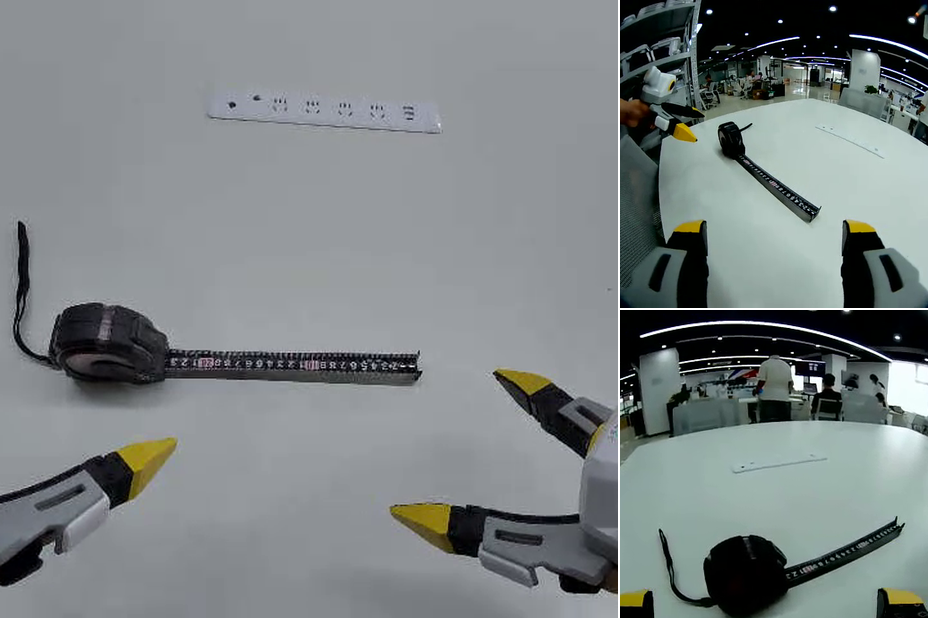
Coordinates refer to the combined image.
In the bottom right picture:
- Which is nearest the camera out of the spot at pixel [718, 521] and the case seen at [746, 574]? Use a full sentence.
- Depth-wise, of the spot at pixel [718, 521] and the case seen at [746, 574], the nearer is the case seen at [746, 574].
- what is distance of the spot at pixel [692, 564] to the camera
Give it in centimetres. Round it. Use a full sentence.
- In this image, the depth of the spot at pixel [692, 564] is roughly 22 centimetres.
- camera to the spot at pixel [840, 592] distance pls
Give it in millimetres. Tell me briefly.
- The depth of the spot at pixel [840, 592] is 185 millimetres.
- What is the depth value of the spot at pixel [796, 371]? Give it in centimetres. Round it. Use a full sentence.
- In this image, the depth of the spot at pixel [796, 371] is roughly 535 centimetres.
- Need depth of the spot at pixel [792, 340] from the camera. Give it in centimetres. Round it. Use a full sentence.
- The distance from the camera to the spot at pixel [792, 340] is 497 centimetres.
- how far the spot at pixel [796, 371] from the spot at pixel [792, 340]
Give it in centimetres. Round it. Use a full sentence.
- The distance from the spot at pixel [796, 371] to the spot at pixel [792, 340] is 109 centimetres.
